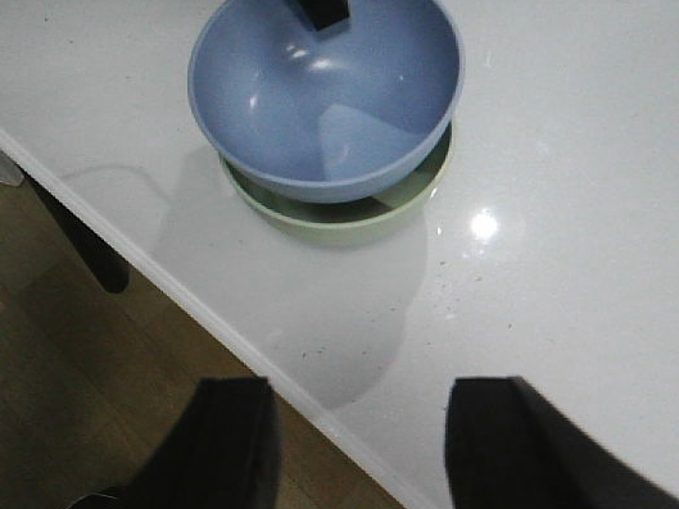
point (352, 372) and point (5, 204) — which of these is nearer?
point (352, 372)

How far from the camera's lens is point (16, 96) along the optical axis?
1.510 ft

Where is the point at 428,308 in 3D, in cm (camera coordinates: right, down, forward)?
(5.1, 3.1, 36.4)

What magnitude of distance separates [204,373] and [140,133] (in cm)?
80.6

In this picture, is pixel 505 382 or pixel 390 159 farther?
pixel 390 159

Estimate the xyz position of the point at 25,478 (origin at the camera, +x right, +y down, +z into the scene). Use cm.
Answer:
(-53.9, 38.5, 109.9)

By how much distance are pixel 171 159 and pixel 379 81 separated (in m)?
0.153

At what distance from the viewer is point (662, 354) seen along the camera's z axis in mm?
344

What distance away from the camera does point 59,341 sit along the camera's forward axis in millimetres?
1221

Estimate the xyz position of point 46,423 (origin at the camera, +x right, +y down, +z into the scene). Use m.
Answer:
(-0.523, 0.303, 1.145)

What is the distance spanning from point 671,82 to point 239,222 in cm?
31.4

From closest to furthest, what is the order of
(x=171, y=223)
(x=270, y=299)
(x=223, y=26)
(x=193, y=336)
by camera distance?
(x=223, y=26)
(x=270, y=299)
(x=171, y=223)
(x=193, y=336)

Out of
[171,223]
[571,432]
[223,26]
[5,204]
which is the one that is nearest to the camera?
[571,432]

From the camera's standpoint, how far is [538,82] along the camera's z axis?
0.447 metres

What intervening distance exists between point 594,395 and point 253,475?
0.291m

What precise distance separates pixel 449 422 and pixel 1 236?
143.8cm

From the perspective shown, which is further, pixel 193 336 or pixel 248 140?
pixel 193 336

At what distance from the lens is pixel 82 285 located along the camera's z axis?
127.9 centimetres

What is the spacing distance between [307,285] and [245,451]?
287mm

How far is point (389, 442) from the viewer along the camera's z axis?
327mm

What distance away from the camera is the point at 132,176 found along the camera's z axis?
420 mm

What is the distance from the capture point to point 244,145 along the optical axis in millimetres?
351

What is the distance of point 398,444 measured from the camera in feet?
1.071
